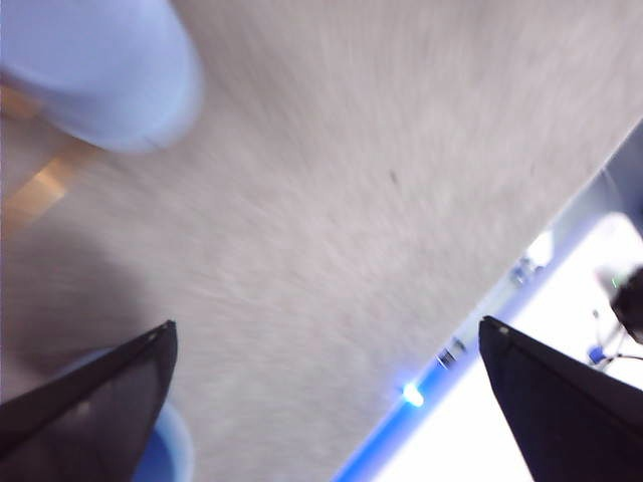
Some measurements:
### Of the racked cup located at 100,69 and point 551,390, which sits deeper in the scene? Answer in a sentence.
The racked cup located at 100,69 is the more distant one.

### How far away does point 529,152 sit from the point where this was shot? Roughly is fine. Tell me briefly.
Estimated at 0.38 m.

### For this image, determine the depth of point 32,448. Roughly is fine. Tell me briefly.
Looks like 0.08 m.

